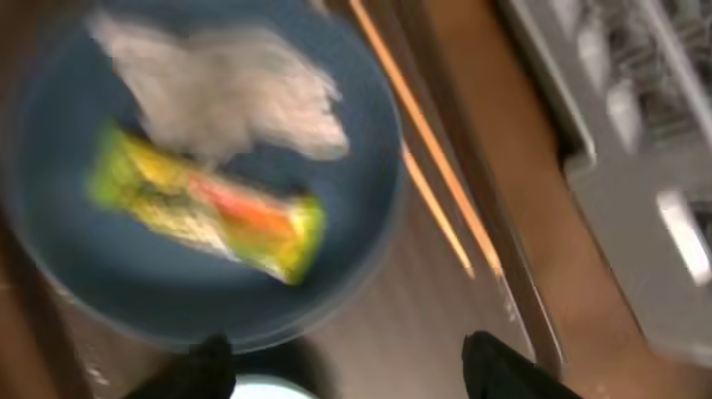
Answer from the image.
If the plate at (62, 250) were slid straight up to the top edge of the photo, would it still be in the left half?
A. yes
B. no
A
From the camera's own point of view, is the wrapper toward its left or right?
A. left
B. right
A
Nudging the wrapper sideways with fingers on its right side in the camera's view: away from the gripper or toward the gripper?
A. toward the gripper
B. away from the gripper
B
